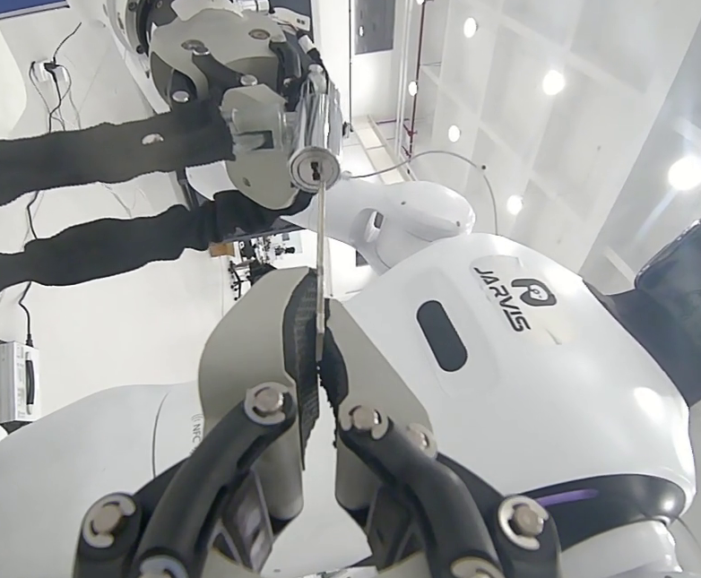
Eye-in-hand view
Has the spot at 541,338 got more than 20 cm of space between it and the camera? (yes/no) Yes.
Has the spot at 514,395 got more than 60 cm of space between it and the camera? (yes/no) No.
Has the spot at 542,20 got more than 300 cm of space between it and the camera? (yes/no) Yes.
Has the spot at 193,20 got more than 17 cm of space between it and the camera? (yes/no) Yes.
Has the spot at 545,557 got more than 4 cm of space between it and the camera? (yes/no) Yes.
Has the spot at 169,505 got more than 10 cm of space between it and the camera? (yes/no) No.
